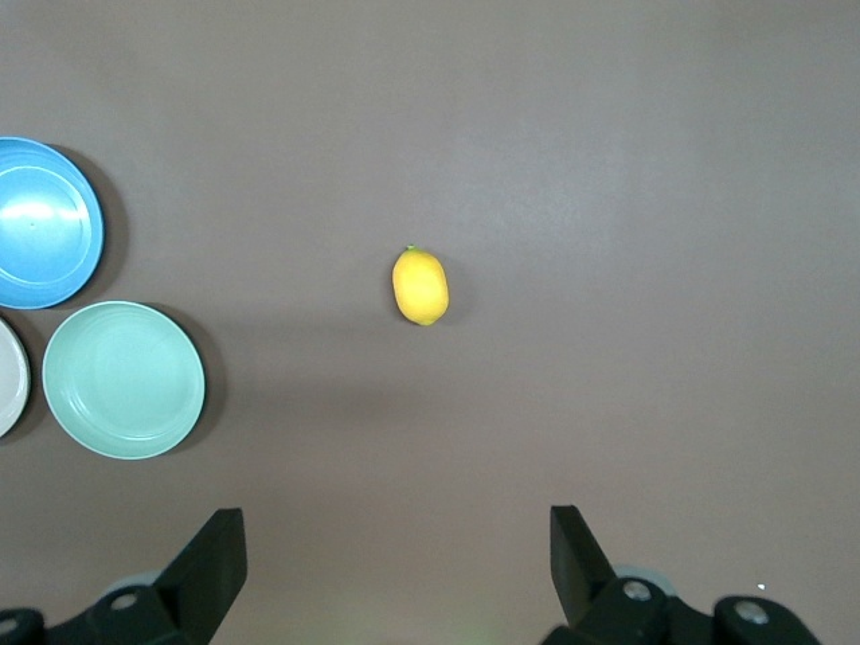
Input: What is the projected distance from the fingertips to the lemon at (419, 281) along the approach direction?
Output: 41.8 centimetres
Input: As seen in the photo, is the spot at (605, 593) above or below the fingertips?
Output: below
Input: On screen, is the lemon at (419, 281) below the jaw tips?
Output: no
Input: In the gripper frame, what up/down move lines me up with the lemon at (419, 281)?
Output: up by 5.9 centimetres
